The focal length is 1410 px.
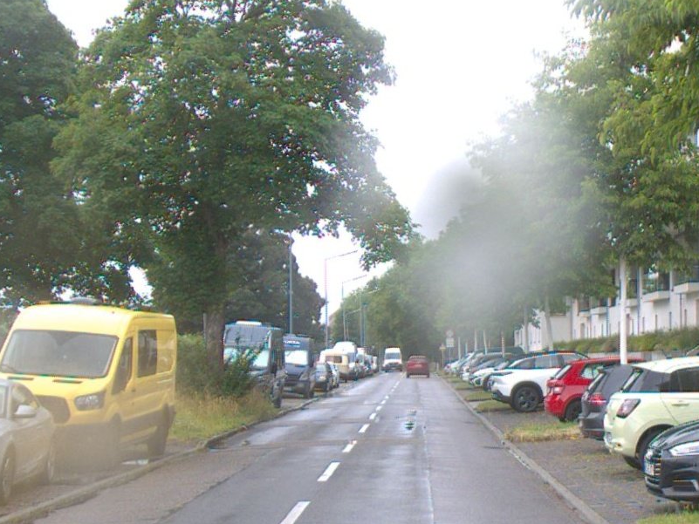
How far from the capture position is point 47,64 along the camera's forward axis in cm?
5090

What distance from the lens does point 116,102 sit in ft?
130

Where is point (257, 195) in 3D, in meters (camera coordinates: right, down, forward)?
(-2.33, -1.61, 36.70)

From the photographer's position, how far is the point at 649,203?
1094 inches

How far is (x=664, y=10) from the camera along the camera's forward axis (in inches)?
396

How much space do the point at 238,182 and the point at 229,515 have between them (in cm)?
2212

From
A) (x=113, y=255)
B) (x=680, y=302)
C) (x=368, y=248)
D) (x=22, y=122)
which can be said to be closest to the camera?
(x=368, y=248)

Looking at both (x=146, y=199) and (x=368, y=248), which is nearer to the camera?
(x=146, y=199)

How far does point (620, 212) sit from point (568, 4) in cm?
1797

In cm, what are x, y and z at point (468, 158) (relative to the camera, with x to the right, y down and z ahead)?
(387, -319, 4579)

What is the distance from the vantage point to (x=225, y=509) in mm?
15391

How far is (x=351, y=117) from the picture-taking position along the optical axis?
3967cm

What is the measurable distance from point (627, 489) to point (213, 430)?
16.1m

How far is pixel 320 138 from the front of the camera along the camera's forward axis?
119 ft

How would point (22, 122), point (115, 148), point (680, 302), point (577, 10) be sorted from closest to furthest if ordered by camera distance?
point (577, 10) < point (115, 148) < point (22, 122) < point (680, 302)

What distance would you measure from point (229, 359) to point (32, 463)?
22.0 metres

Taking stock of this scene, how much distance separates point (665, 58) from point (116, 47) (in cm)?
2754

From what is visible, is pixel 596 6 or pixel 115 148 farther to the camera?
pixel 115 148

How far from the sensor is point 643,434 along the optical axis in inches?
708

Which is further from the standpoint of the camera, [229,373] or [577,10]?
[229,373]

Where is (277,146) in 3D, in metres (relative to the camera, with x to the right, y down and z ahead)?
(-1.92, -2.92, 38.31)

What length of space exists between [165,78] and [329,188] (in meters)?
6.26

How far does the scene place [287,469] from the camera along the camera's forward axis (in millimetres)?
20905
